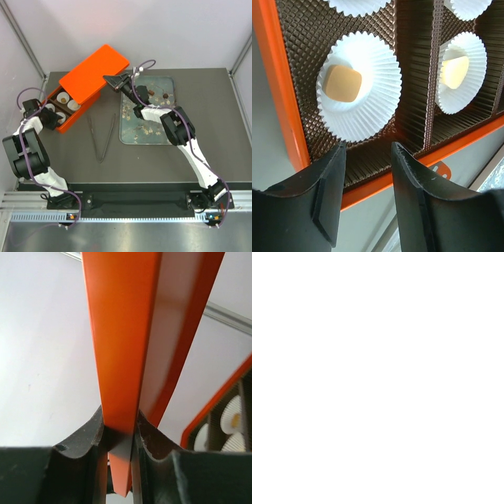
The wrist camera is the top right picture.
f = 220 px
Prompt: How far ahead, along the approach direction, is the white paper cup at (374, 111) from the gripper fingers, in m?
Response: 0.037

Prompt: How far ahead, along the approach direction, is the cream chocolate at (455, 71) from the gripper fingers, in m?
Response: 0.086

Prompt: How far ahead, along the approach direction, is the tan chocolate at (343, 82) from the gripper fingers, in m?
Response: 0.036

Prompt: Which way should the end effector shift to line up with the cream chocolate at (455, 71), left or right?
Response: right

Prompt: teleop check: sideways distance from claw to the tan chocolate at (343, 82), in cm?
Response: left: 1.8

